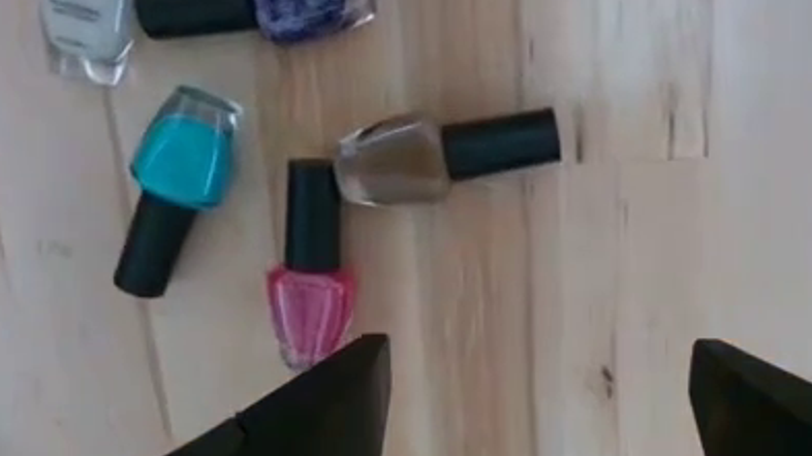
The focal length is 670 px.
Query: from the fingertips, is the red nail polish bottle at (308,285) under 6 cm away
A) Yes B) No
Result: B
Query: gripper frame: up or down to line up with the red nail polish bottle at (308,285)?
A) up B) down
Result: B
